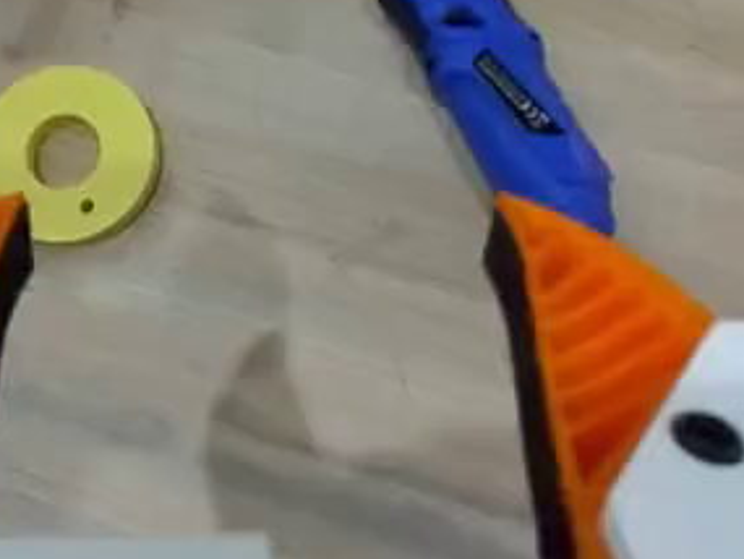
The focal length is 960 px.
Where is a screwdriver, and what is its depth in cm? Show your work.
Pixel: (471, 53)
Endpoints: (431, 88), (533, 29)
Apparent size = sqrt((533 - 431)**2 + (88 - 29)**2) = 118 px
True size ~ 5.4 cm
Distance from the camera = focal length * true size / apparent size = 960 * 5.4 / 118 = 43.9 cm
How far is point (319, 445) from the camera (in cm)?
43.4
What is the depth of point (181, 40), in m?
0.488
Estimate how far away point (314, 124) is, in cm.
47.1
